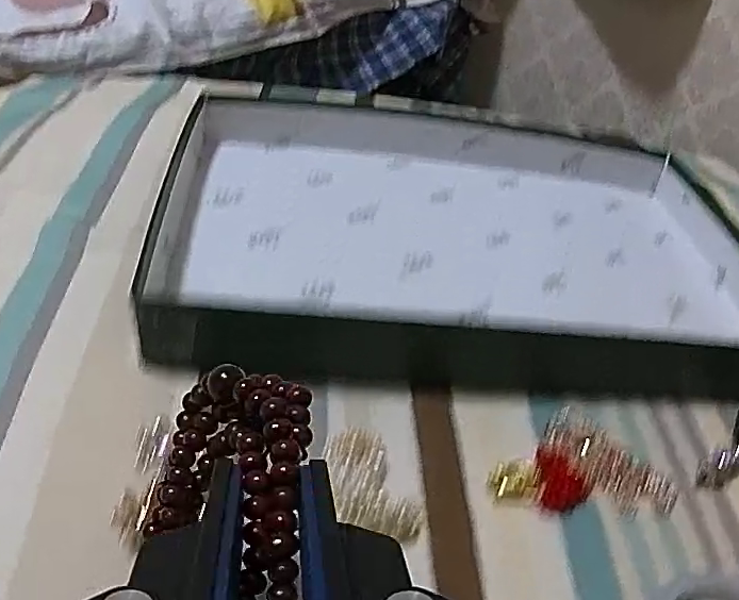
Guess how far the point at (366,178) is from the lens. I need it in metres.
0.395 metres
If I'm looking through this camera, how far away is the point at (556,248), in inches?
14.4 inches
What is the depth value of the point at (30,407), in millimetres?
218 millimetres
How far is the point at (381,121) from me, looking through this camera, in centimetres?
40.9 centimetres
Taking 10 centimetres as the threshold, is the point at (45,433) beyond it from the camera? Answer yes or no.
Yes
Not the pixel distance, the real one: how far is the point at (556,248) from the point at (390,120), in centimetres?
13.3 centimetres
